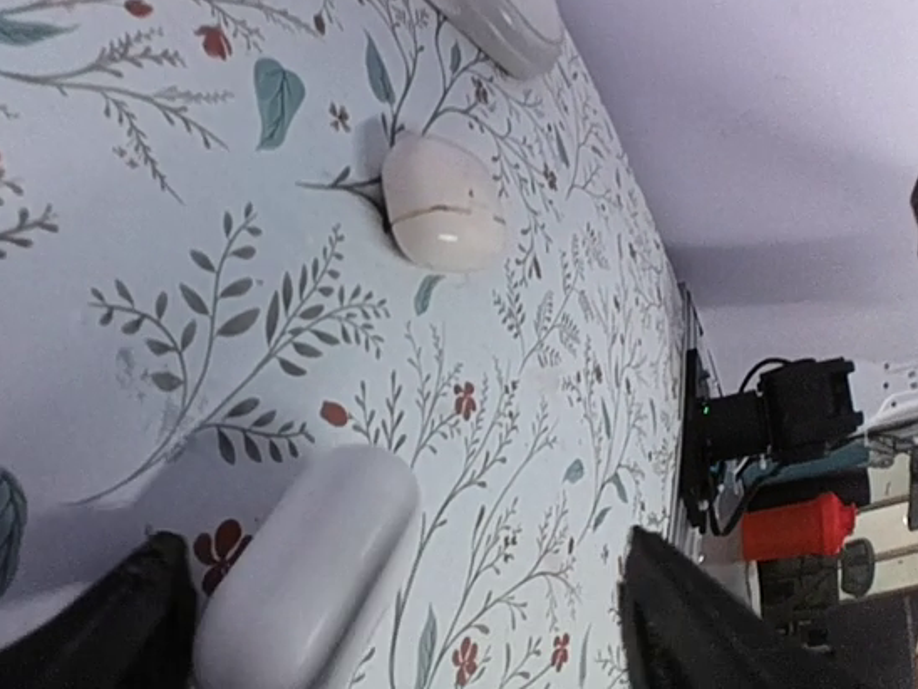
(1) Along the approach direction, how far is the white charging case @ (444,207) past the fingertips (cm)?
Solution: The white charging case @ (444,207) is 10.1 centimetres ahead.
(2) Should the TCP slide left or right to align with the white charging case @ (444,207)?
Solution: I'm going with right.
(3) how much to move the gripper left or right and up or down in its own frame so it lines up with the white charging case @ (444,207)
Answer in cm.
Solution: The alignment correction needed for the white charging case @ (444,207) in gripper coordinates is 1.2 centimetres to the right and 3.3 centimetres up.
